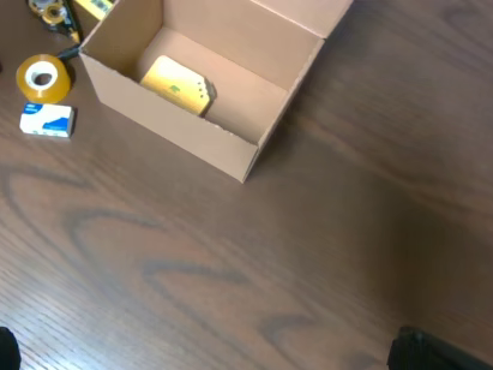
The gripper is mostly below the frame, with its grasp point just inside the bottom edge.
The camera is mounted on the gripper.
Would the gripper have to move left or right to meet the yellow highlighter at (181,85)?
Left, as far as I can tell.

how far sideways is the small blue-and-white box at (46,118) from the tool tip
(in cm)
17.0 centimetres left, more or less.

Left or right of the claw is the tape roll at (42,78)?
Pretty sure it's left.

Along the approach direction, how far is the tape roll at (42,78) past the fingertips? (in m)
0.397 metres forward.

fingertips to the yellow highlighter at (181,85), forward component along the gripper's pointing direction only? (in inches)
15.4 inches.

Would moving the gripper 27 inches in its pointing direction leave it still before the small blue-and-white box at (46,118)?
no

